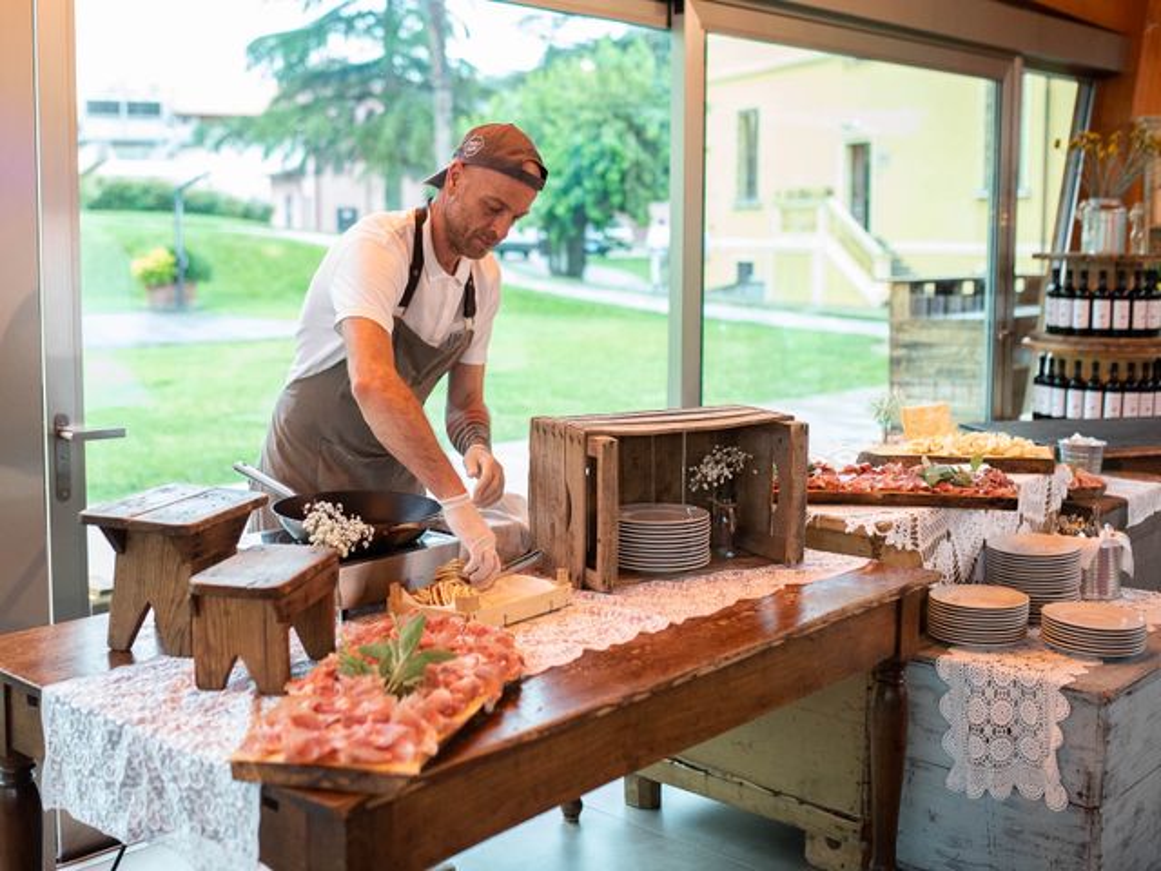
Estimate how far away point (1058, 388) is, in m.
5.844
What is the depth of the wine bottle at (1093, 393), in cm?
574.6
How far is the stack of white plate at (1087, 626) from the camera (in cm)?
303.9
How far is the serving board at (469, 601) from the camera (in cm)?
240.0
